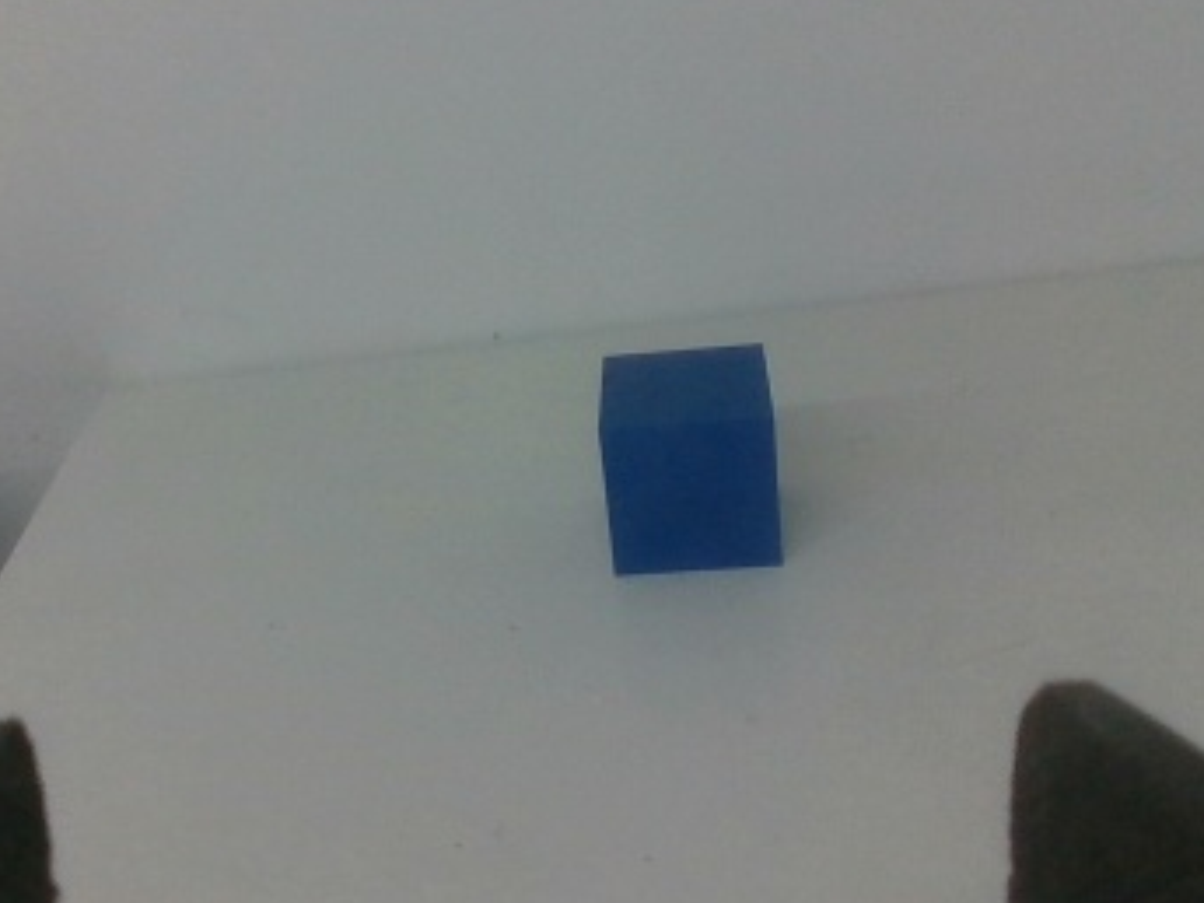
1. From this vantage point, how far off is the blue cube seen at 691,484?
~0.461 m.
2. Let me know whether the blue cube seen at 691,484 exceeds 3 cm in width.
Yes.
